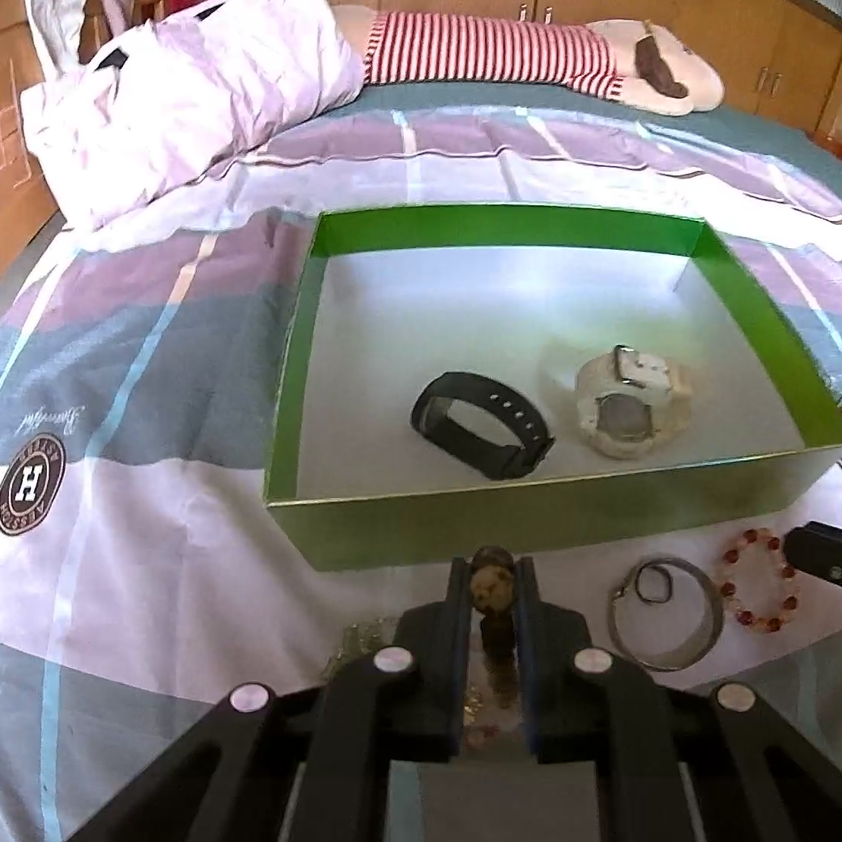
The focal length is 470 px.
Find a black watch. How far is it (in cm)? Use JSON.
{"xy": [503, 403], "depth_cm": 20.7}
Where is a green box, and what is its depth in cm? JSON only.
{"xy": [525, 515], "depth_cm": 18.3}
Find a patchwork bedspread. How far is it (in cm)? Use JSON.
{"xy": [157, 547], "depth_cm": 20.1}
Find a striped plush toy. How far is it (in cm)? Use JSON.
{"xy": [634, 64], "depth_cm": 69.7}
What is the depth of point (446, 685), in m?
0.074
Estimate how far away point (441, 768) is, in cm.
16.4
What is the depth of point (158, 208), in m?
0.398
